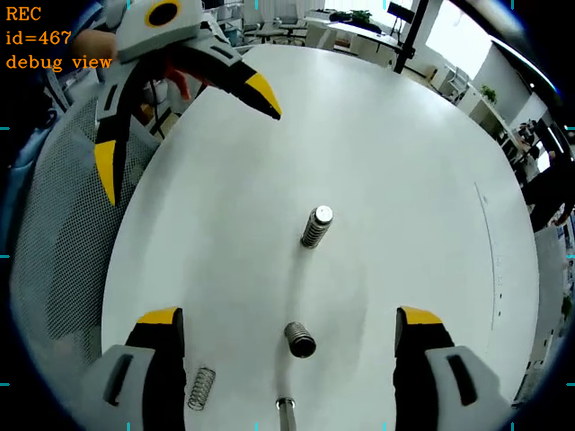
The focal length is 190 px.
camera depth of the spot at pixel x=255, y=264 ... 16.3 cm.
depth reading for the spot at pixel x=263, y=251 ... 16.8 cm.
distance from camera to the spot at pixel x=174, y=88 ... 60.3 cm.
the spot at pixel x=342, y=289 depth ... 15.9 cm.
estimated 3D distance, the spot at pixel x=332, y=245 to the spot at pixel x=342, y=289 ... 4.2 cm.
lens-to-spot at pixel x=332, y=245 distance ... 17.5 cm.
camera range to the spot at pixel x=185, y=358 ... 12.0 cm.
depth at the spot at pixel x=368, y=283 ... 16.3 cm.
